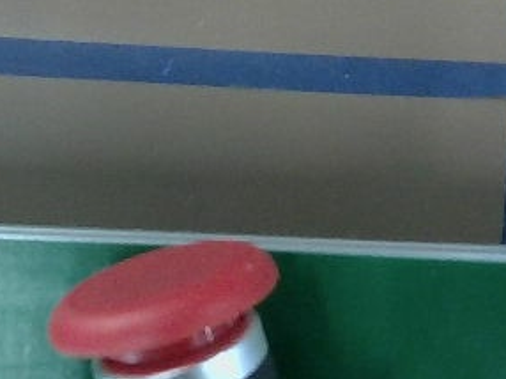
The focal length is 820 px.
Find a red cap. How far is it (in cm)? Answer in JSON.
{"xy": [154, 301], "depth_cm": 13.3}
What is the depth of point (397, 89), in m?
0.222
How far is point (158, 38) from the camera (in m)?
0.221
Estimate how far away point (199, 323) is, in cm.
13.3
